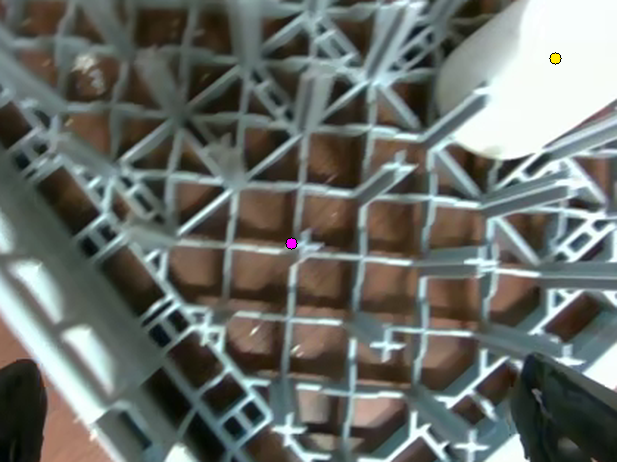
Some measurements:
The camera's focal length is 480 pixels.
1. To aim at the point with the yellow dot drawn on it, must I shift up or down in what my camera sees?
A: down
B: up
B
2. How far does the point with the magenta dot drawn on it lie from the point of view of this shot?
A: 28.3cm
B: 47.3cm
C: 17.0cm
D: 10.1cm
A
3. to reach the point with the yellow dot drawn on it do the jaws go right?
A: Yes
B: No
A
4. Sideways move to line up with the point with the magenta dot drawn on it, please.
1.1cm right.
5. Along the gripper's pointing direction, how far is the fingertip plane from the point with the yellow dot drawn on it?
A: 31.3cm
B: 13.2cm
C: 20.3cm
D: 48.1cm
B
